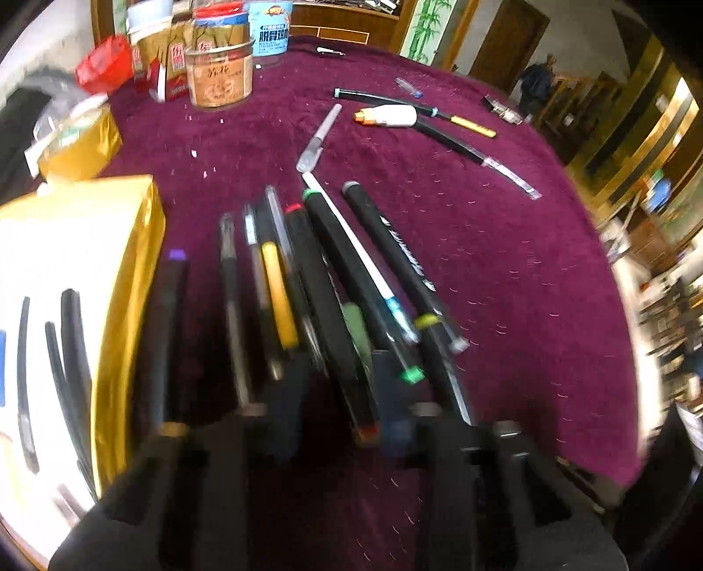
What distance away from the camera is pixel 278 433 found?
0.241ft

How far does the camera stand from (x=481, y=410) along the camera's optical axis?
0.148 metres

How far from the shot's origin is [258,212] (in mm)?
178

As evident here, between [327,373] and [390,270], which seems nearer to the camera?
[327,373]

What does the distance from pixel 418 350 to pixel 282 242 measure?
0.106m

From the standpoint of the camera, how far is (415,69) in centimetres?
42.9

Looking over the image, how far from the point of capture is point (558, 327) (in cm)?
19.2

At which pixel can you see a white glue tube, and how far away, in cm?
(387, 117), 25.5 cm

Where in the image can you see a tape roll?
[78, 145]

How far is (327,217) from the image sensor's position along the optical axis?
17.7 centimetres

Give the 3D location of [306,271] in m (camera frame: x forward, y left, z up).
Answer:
(0.152, 0.018, 0.010)

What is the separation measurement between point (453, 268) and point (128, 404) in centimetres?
23.2

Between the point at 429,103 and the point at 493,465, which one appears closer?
the point at 493,465

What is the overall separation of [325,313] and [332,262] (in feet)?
0.140

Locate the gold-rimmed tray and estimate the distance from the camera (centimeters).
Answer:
(127, 281), 11.3 centimeters

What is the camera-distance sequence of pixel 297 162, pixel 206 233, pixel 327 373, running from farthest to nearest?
1. pixel 297 162
2. pixel 206 233
3. pixel 327 373

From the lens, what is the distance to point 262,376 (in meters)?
0.136

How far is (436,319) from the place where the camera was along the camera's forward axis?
15.7 cm

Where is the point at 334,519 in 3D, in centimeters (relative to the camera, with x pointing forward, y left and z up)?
(10.6, 0.3, -12.3)

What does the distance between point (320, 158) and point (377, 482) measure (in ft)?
0.805
